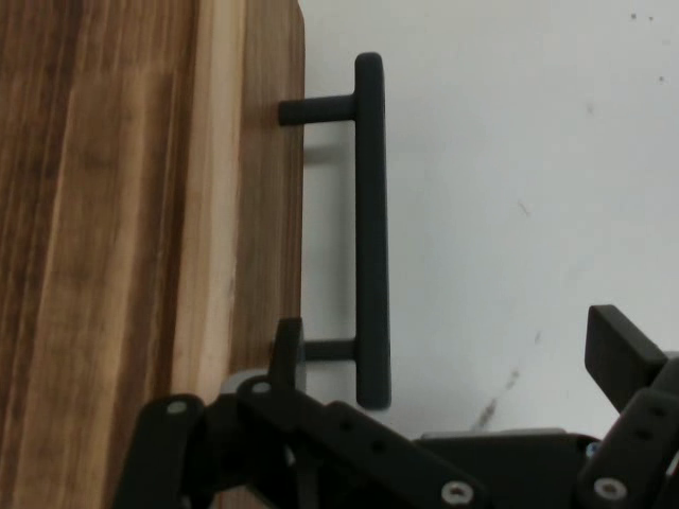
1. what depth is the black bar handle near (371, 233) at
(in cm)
Roughly 29.8cm from the viewpoint.
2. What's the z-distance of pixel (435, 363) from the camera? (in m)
The camera is 0.324m from pixel (435, 363).
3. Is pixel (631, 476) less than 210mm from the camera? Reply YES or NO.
YES
